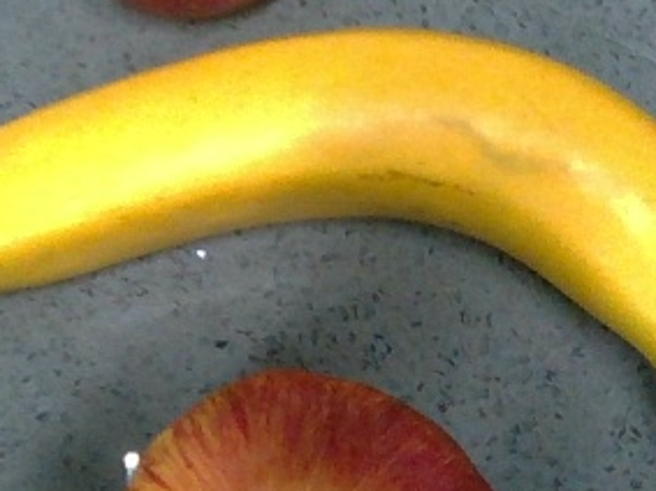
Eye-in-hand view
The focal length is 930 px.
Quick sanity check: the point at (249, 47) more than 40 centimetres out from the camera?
no
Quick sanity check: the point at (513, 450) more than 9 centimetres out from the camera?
yes
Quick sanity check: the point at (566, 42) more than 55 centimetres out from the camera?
no
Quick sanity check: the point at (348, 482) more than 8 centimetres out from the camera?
yes
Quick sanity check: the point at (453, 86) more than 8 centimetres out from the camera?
yes
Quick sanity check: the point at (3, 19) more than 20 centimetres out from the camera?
yes
